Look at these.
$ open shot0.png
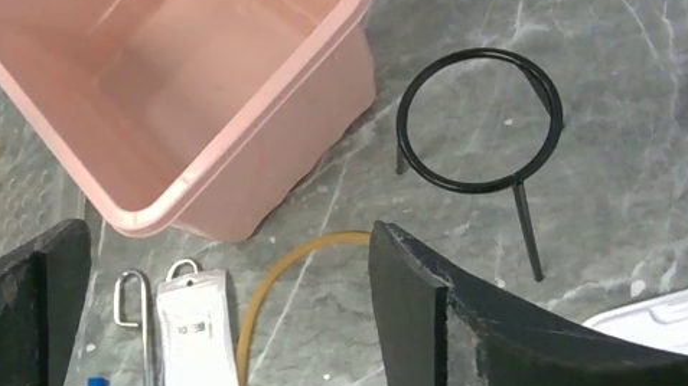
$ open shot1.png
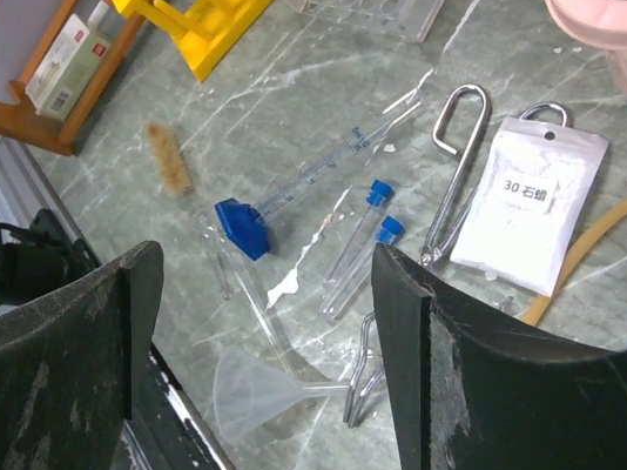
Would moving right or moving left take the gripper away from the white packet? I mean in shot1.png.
left

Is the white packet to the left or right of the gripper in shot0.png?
left

